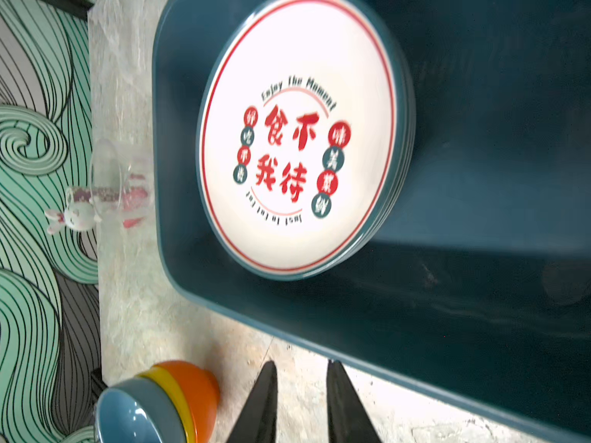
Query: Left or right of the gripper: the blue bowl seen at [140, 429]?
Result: left
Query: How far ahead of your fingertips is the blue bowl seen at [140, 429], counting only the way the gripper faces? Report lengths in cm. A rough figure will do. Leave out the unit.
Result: 11
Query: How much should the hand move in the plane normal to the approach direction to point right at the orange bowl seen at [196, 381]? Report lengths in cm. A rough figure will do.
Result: 12 to the left, 20 down
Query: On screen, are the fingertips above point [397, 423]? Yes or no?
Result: yes
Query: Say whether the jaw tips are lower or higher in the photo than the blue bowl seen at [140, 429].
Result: higher
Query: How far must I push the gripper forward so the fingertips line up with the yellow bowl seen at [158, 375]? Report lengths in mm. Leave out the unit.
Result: 126
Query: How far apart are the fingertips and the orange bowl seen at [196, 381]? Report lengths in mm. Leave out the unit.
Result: 267
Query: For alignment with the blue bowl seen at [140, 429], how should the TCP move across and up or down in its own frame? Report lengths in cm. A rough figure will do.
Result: 19 to the left, 26 down
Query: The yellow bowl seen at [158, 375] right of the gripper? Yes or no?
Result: no
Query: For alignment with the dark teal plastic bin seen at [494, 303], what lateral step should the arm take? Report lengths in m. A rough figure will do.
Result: 0.12 to the right
